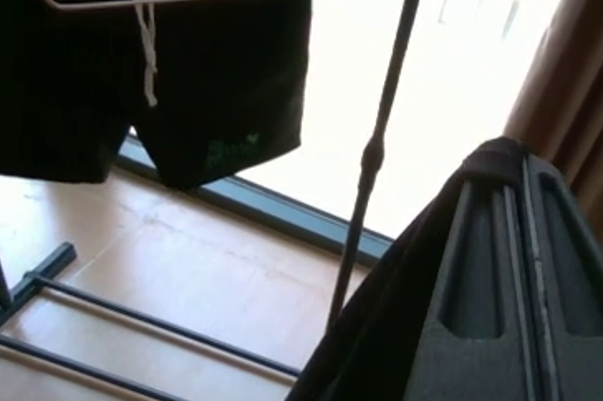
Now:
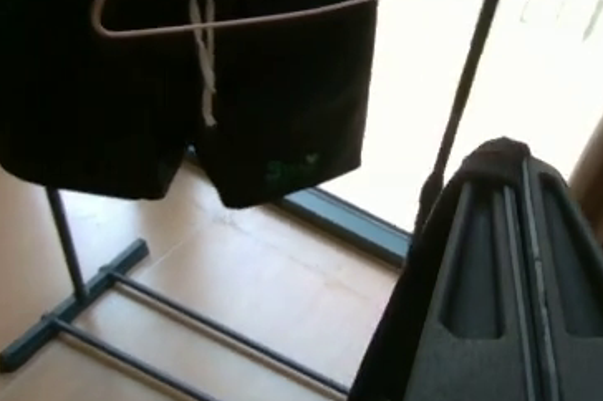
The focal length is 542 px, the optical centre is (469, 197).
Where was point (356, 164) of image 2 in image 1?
[296, 144]
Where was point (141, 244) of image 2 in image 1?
[68, 248]
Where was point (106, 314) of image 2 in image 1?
[35, 319]
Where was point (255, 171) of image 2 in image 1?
[197, 152]
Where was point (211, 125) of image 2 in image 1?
[153, 104]
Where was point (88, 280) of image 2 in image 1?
[13, 287]
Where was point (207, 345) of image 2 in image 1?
[148, 341]
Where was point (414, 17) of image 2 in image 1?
[341, 7]
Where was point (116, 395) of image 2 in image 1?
[54, 398]
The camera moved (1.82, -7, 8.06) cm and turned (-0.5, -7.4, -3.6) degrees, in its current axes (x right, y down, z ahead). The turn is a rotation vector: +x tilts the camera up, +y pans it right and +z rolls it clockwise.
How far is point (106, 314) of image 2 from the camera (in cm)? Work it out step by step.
In image 1: (35, 319)
Lens distortion: small
With the camera's turn undone = (35, 319) rotated by (0.5, 7.4, 3.6) degrees = (134, 281)
Shift in y = 281 - 314 = -33 px
Pixels from centre = 281 - 197 = 84 px
Depth = (focal length × move down - pixels from centre × move ahead) / shift = (542 × (-7) - 84 × 8.06) / (-33) = (-3794 - 677.04) / (-33) = -4471.04 / (-33) = 135.5 cm
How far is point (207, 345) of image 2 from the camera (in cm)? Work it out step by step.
In image 1: (148, 341)
Lens distortion: small
With the camera's turn undone = (148, 341) rotated by (0.5, 7.4, 3.6) degrees = (229, 310)
Shift in y = 310 - 345 = -35 px
Pixels from centre = 310 - 197 = 113 px
Depth = (focal length × move down - pixels from centre × move ahead) / shift = (542 × (-7) - 113 × 8.06) / (-35) = (-3794 - 910.78) / (-35) = -4704.78 / (-35) = 134.4 cm
